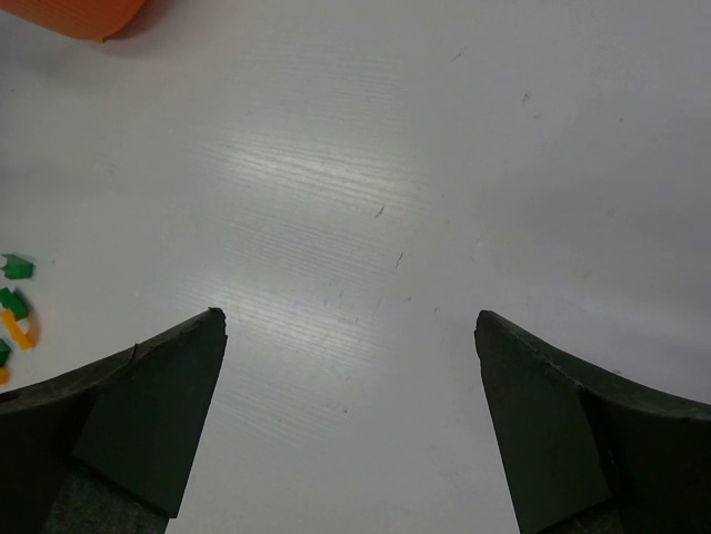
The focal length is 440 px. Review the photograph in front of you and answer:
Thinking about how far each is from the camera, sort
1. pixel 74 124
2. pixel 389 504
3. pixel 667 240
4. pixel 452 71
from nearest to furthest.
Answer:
pixel 667 240 < pixel 452 71 < pixel 389 504 < pixel 74 124

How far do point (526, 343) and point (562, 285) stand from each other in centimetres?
18.9

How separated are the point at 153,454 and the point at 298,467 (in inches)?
10.67

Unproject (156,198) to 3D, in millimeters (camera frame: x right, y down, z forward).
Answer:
(-180, -57, 374)

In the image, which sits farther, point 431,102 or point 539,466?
point 431,102

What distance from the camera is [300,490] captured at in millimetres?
346

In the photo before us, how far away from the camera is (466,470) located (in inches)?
11.93

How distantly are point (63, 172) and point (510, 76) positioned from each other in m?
0.400

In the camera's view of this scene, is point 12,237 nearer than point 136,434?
No

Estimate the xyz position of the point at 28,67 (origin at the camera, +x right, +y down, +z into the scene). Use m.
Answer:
(-0.322, -0.189, 0.413)

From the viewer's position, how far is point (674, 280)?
258mm

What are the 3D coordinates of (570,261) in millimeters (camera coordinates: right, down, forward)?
(130, -2, 275)

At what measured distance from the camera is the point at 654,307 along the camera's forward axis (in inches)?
10.30

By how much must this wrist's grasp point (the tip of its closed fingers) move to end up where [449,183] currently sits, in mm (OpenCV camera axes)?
(63, -74, 147)

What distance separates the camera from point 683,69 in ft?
0.822

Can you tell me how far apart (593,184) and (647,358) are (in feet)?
0.366

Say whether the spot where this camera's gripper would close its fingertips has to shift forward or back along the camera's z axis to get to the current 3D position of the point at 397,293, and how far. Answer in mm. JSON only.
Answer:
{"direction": "forward", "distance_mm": 163}

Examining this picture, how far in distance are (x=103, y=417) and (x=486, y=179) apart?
258 millimetres

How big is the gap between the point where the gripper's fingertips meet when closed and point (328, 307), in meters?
0.182

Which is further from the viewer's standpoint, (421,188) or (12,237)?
(12,237)

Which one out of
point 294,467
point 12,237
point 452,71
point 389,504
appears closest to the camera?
point 452,71

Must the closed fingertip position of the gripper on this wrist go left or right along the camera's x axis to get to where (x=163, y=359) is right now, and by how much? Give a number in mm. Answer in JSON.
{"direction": "left", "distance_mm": 43}

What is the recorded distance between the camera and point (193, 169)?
36.0 cm

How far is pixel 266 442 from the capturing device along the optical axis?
1.160 ft

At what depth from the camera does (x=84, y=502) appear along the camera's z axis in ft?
0.252

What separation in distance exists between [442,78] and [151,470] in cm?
27.9

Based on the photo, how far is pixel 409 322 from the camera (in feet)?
1.018
